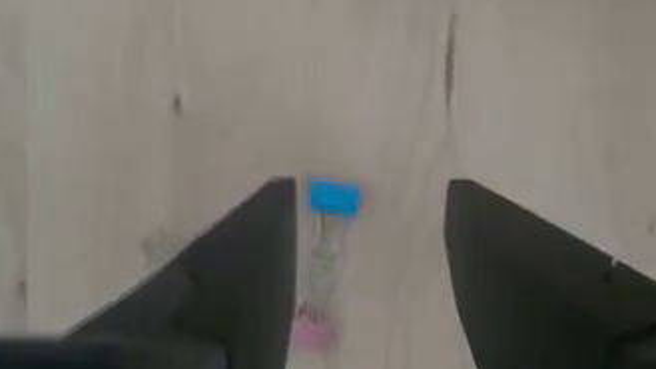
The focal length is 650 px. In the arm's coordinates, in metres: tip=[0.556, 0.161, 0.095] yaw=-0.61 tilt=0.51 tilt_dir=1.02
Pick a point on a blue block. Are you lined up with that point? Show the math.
Blue block: pixel (335, 196)
Where the gripper would land: (354, 224)
Offset right in the image ≈ -0.006 m
Offset up in the image ≈ 0.009 m
Image right, in the arm's axes = (cos(yaw), sin(yaw)) = (cos(-0.61), sin(-0.61)) = (0.820, -0.573)
Image up, in the arm's axes = (-sin(yaw), cos(yaw)) = (0.573, 0.820)
Move = offset right × image right + offset up × image up = -0.006 × (0.820, -0.573) + 0.009 × (0.573, 0.820) = (0.000, 0.011) m
Goal = tip + move = (0.556, 0.161) + (0.000, 0.011) = (0.556, 0.172) m
Distance to move = √(0.000² + 0.011²) = 0.011 m
Lined up (within 0.02 m)? 0.011 < 0.02, so yes
